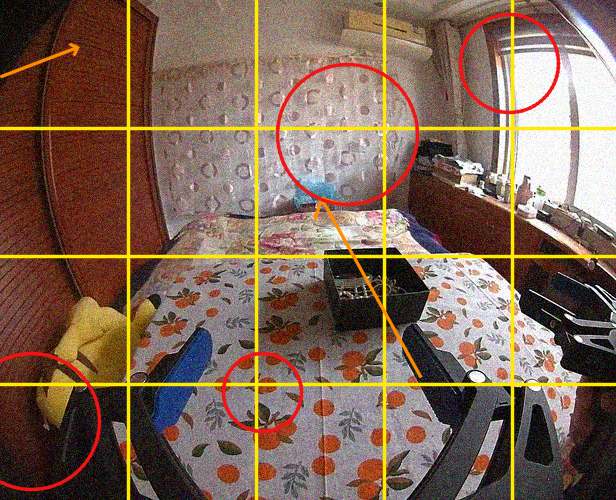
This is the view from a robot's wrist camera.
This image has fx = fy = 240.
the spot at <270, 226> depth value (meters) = 1.38
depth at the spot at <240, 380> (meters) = 0.24
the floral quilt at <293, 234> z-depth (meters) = 1.30
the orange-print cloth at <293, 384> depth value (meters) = 0.24
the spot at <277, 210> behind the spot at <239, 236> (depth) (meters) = 0.87
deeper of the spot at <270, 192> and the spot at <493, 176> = spot at <270, 192>
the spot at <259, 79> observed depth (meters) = 1.55
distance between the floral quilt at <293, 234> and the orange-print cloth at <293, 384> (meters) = 1.10
